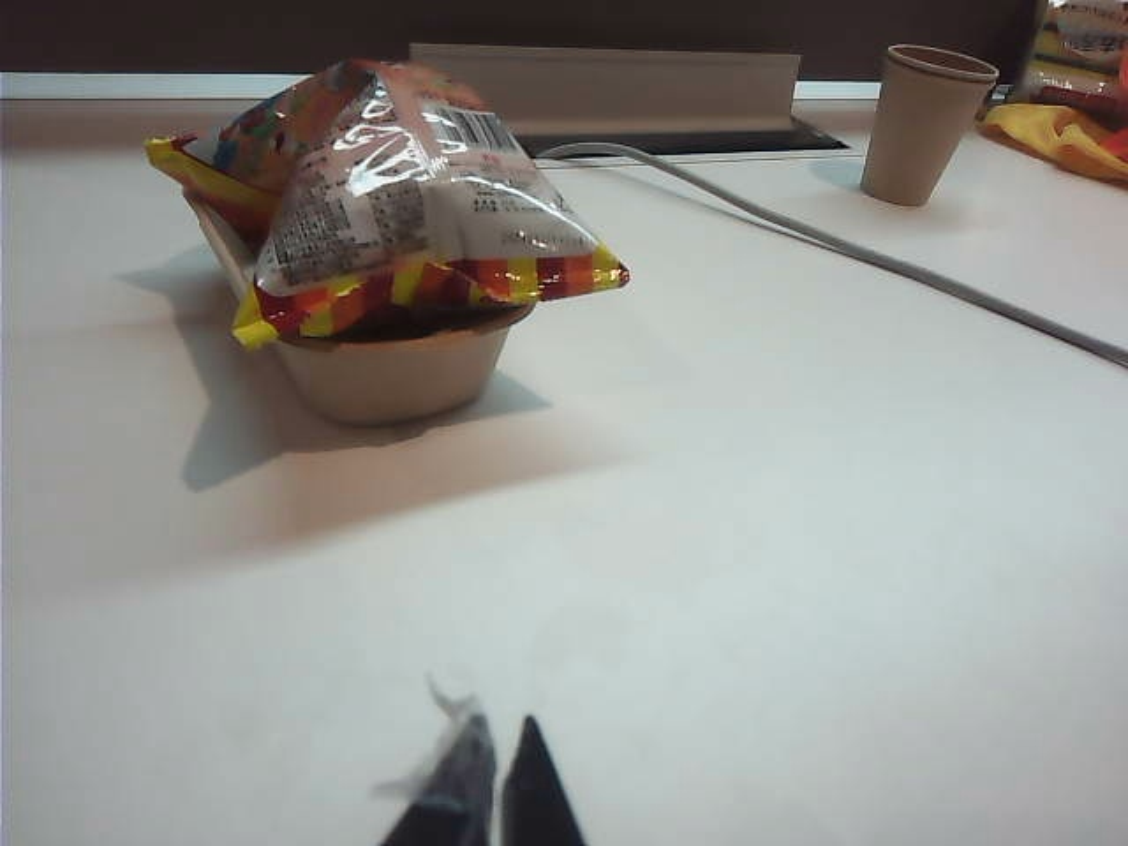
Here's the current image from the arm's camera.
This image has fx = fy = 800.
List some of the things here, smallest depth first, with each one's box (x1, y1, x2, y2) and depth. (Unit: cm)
- snack chip bag: [146, 60, 629, 347], 27.0 cm
- brown paper bowl: [185, 197, 532, 425], 30.0 cm
- brown paper cup: [862, 44, 998, 206], 56.7 cm
- yellow cloth: [982, 104, 1128, 182], 78.0 cm

